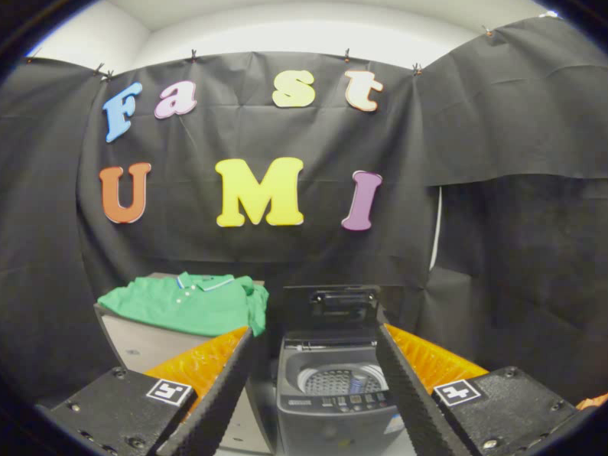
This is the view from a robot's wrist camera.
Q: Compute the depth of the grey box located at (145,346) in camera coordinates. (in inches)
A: 16.2 inches
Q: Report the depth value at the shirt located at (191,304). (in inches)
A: 19.0 inches
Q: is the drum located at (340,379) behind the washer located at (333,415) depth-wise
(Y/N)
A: Y
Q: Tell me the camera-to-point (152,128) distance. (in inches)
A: 36.0 inches
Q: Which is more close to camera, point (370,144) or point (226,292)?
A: point (226,292)
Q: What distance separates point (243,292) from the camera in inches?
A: 21.4 inches
